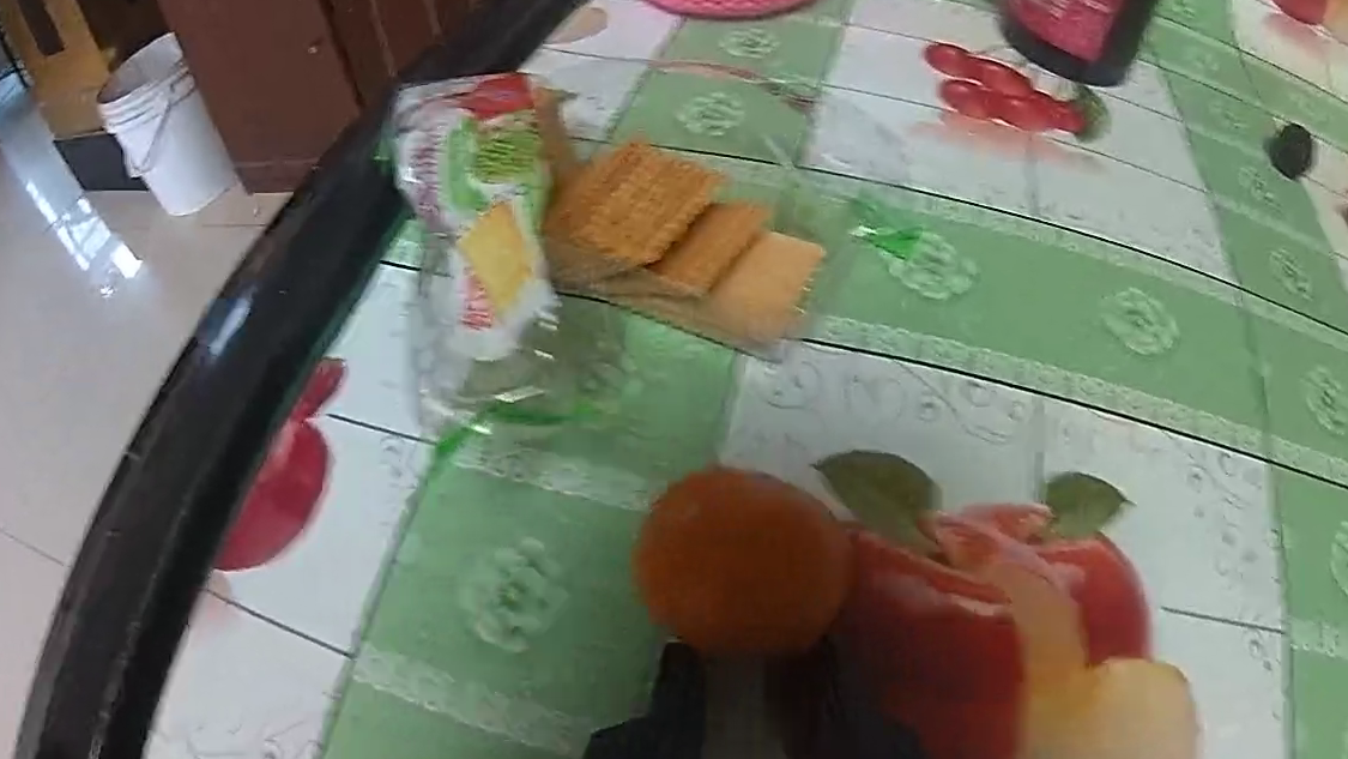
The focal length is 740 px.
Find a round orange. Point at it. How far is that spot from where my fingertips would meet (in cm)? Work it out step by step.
Where the fingertips would meet: at (755, 668), depth ≈ 13.1 cm
Round orange: at (739, 561), depth ≈ 11.5 cm
Ahead = object depth − fingertip depth = 11.5 − 13.1 = -1.6 cm
Right of the fingertips ≈ -0.2 cm
Down from the fingertips ≈ -2.1 cm
Straight-line distance = √(ahead² + right² + down²) = √((-1.6)² + (-0.2)² + (-2.1)²) = 2.6 cm
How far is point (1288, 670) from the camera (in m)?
0.129
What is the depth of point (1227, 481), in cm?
15.1
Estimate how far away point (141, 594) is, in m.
0.120
